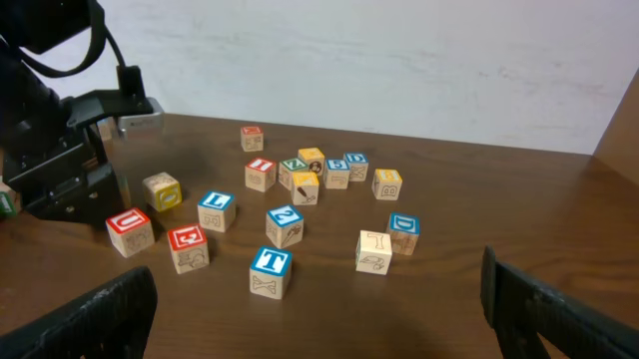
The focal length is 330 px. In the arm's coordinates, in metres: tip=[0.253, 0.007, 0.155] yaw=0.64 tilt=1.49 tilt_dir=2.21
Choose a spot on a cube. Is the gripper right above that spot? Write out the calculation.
Cube: pixel (270, 272)
Going straight down, the gripper lands: below the image
Offset right in the image ≈ -0.030 m
Offset up in the image ≈ 0.132 m
Image right, in the arm's axes = (cos(yaw), sin(yaw)) = (cos(0.64), sin(0.64)) = (0.802, 0.597)
Image up, in the arm's axes = (-sin(yaw), cos(yaw)) = (-0.597, 0.802)
Move = offset right × image right + offset up × image up = -0.030 × (0.802, 0.597) + 0.132 × (-0.597, 0.802) = (-0.103, 0.088) m
Target = tip + move = (0.253, 0.007) + (-0.103, 0.088) = (0.150, 0.095) m
Distance to move = √((-0.103)² + 0.088²) = 0.135 m
Lined up (within 0.02 m)? 0.135 ≥ 0.02, so no
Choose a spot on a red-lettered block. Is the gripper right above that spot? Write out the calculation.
Red-lettered block: pixel (130, 228)
Going straight down, the gripper lands: below the image
Offset right in the image ≈ -0.165 m
Offset up in the image ≈ 0.170 m
Image right, in the arm's axes = (cos(yaw), sin(yaw)) = (cos(0.64), sin(0.64)) = (0.802, 0.597)
Image up, in the arm's axes = (-sin(yaw), cos(yaw)) = (-0.597, 0.802)
Move = offset right × image right + offset up × image up = -0.165 × (0.802, 0.597) + 0.170 × (-0.597, 0.802) = (-0.234, 0.038) m
Target = tip + move = (0.253, 0.007) + (-0.234, 0.038) = (0.019, 0.045) m
Distance to move = √((-0.234)² + 0.038²) = 0.237 m
Lined up (within 0.02 m)? 0.237 ≥ 0.02, so no
